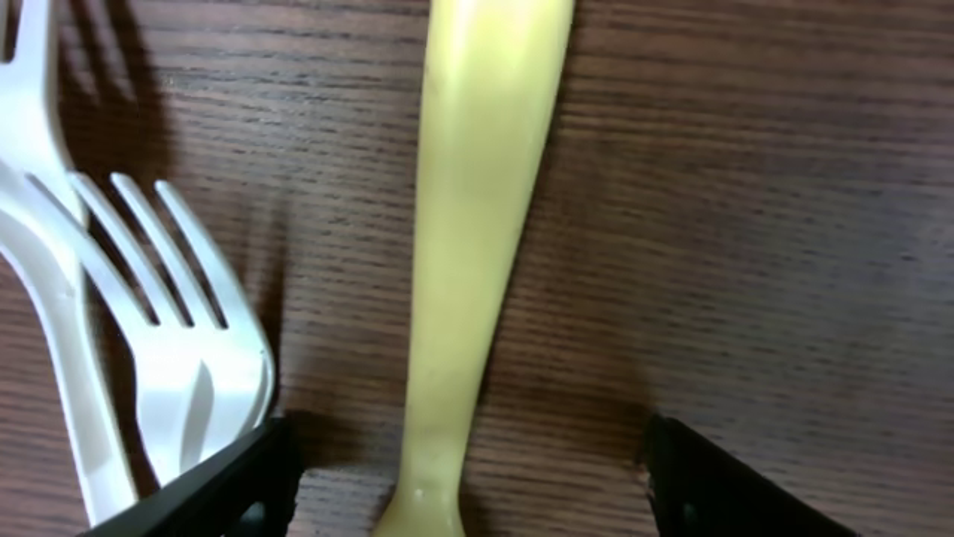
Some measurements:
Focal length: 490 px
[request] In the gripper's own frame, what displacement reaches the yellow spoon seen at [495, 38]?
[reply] 0.1in to the right, then 2.8in up, then 0.6in forward
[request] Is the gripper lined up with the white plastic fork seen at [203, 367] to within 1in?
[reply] no
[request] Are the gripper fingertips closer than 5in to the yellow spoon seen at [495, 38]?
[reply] yes
